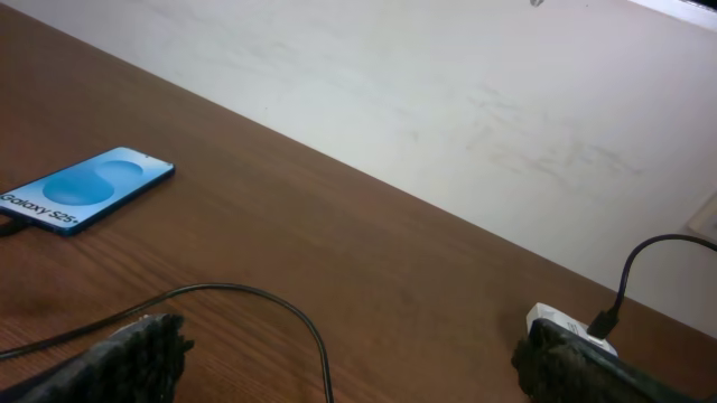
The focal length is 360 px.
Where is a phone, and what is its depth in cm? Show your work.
Location: (68, 199)
Endpoints: (24, 220), (163, 162)
Size in pixels = sqrt((163 - 24)^2 + (220 - 162)^2) = 151 px
True size ≈ 15.5 cm
Distance = focal length * true size / size in pixels = 360 * 15.5 / 151 = 37.0 cm
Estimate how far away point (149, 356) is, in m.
0.081
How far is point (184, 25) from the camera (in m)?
0.666
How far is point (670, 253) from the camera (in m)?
0.552
